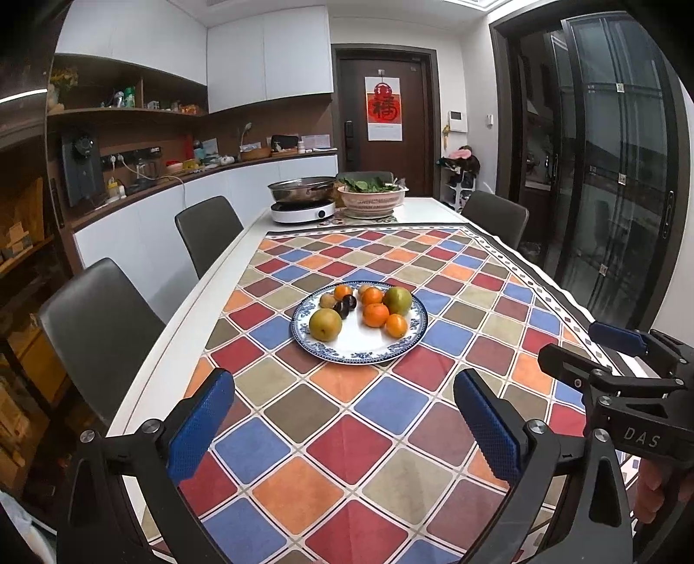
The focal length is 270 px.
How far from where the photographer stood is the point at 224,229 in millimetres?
1017

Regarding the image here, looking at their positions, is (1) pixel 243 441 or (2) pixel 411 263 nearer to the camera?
(1) pixel 243 441

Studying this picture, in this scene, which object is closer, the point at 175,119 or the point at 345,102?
the point at 175,119

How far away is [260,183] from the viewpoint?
6.365ft

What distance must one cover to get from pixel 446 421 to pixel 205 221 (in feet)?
3.379

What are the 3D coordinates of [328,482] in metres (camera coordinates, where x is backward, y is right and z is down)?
(-0.217, -0.015, 0.185)

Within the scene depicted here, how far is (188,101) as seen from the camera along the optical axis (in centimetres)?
152.5

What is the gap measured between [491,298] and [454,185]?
2.004 m

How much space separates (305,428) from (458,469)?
0.174 m

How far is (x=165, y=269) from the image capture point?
1091 millimetres

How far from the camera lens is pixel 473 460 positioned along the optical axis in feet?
0.716

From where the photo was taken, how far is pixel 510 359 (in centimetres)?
33.6

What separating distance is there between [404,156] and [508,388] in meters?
2.524

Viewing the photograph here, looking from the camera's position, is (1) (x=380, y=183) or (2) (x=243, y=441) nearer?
(2) (x=243, y=441)

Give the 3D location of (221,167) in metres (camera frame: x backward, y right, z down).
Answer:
(-1.720, -0.938, -0.978)

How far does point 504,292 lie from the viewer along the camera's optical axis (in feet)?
1.608

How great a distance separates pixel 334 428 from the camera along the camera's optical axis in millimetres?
274

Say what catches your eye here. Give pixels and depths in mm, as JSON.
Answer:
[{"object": "chequered tablecloth", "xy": [368, 434], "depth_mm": 265}]
